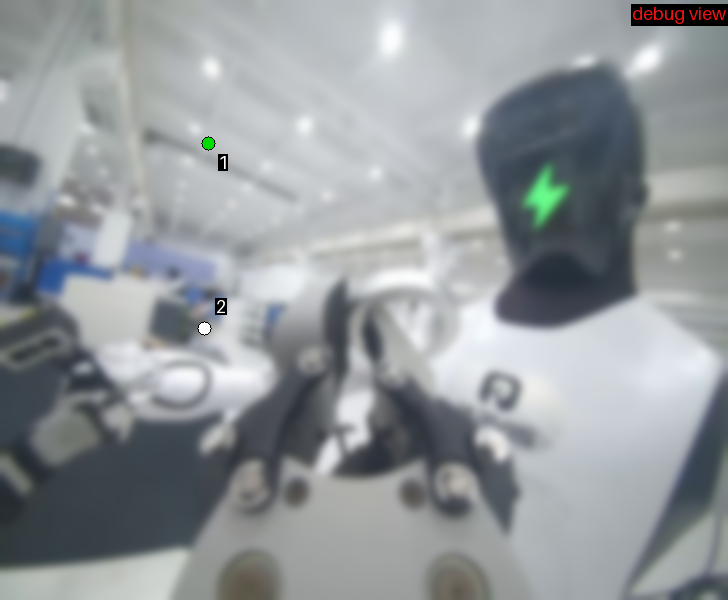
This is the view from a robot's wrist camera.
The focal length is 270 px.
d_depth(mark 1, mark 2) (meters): 1.13
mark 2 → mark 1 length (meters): 4.12
